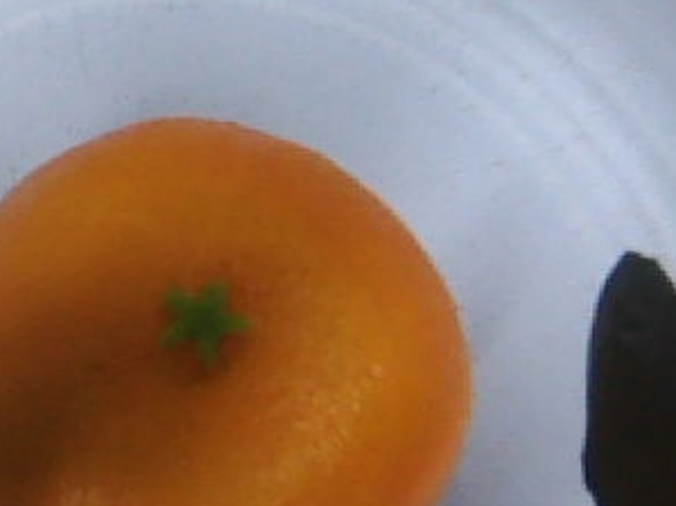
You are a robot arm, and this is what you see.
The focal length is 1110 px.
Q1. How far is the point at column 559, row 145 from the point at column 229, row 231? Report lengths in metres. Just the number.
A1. 0.087

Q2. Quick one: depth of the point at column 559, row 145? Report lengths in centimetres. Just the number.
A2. 20.2

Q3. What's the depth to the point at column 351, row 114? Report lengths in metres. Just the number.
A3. 0.206

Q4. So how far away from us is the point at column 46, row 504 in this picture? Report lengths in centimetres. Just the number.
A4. 12.8

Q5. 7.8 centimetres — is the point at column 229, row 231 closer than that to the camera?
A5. No.

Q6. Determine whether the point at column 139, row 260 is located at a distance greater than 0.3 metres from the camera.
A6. No.

